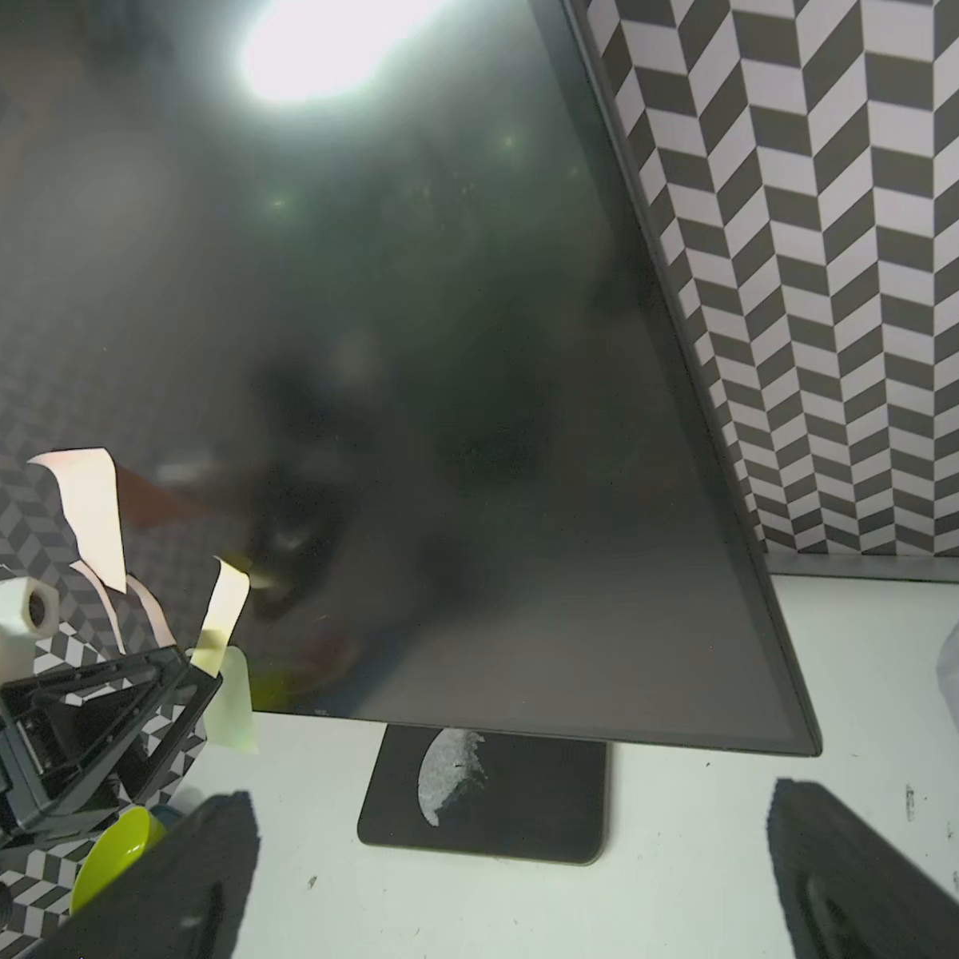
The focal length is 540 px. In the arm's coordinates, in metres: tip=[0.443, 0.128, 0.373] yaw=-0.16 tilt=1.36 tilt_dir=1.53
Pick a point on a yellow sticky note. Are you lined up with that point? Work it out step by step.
Yellow sticky note: pixel (228, 597)
Spot straight below the gripper: below the picture
Offset right in the picture ≈ -0.186 m
Offset up in the picture ≈ 0.159 m
Picture right, in the arm's axes = (cos(yaw), sin(yaw)) = (cos(-0.16), sin(-0.16)) = (0.987, -0.159)
Picture up, in the arm's axes = (-sin(yaw), cos(yaw)) = (0.159, 0.987)
Move = offset right × picture right + offset up × picture up = -0.186 × (0.987, -0.159) + 0.159 × (0.159, 0.987) = (-0.158, 0.187) m
Target = tip + move = (0.443, 0.128) + (-0.158, 0.187) = (0.285, 0.315) m
Distance to move = √((-0.158)² + 0.187²) = 0.245 m
Lined up (within 0.02 m)? 0.245 ≥ 0.02, so no
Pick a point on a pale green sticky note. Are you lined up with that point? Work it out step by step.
Pale green sticky note: pixel (228, 717)
Spot straight below the gripper: below the picture
Offset right in the picture ≈ -0.266 m
Offset up in the picture ≈ 0.153 m
Picture right, in the arm's axes = (cos(yaw), sin(yaw)) = (cos(-0.16), sin(-0.16)) = (0.987, -0.159)
Picture up, in the arm's axes = (-sin(yaw), cos(yaw)) = (0.159, 0.987)
Move = offset right × picture right + offset up × picture up = -0.266 × (0.987, -0.159) + 0.153 × (0.159, 0.987) = (-0.238, 0.193) m
Target = tip + move = (0.443, 0.128) + (-0.238, 0.193) = (0.205, 0.321) m
Distance to move = √((-0.238)² + 0.193²) = 0.306 m
Lined up (within 0.02 m)? 0.306 ≥ 0.02, so no
